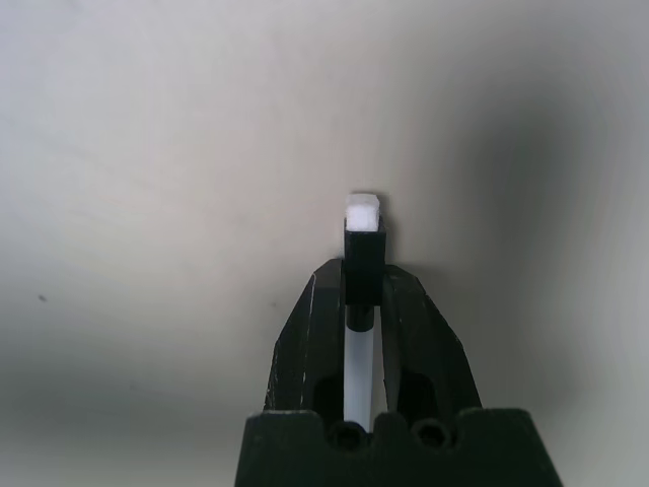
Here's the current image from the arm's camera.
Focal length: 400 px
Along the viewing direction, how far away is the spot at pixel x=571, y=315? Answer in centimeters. About 12.9 cm
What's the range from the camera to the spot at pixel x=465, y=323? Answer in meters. About 0.131 m
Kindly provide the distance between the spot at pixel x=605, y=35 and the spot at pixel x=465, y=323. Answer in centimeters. About 8.7 cm
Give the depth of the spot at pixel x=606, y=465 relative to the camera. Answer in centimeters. About 15.2 cm
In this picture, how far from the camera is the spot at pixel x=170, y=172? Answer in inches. About 4.5 in
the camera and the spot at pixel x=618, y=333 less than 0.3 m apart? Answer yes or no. Yes
